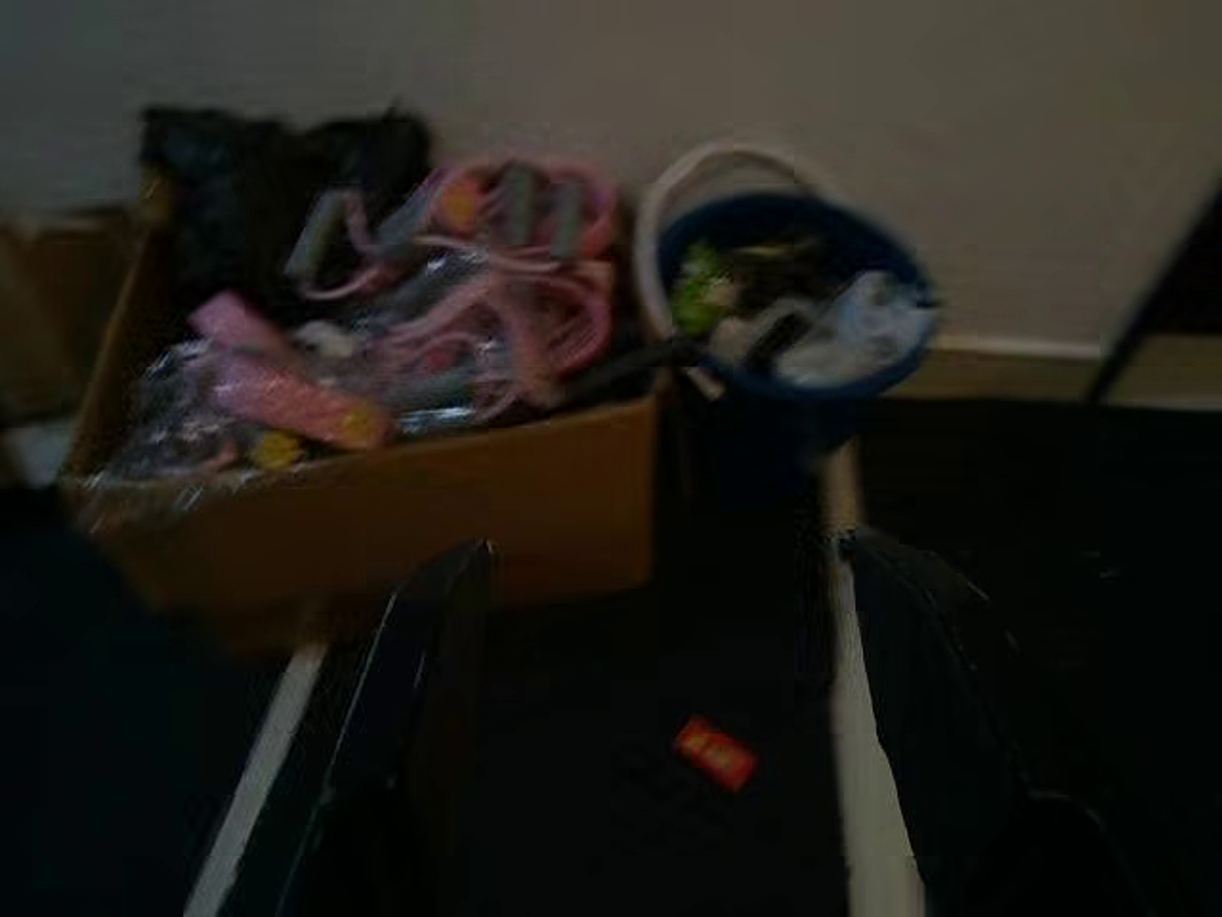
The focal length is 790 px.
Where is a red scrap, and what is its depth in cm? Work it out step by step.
Location: (716, 751)
Edges: (684, 728), (750, 777)
Size in pixels = sqrt((750 - 684)**2 + (777 - 728)**2) = 82 px
Physical size ~ 8.4 cm
Distance from the camera = focal length * physical size / size in pixels = 790 * 8.4 / 82 = 80.9 cm
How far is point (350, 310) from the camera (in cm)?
79.1
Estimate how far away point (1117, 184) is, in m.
0.92
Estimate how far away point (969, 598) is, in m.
0.09
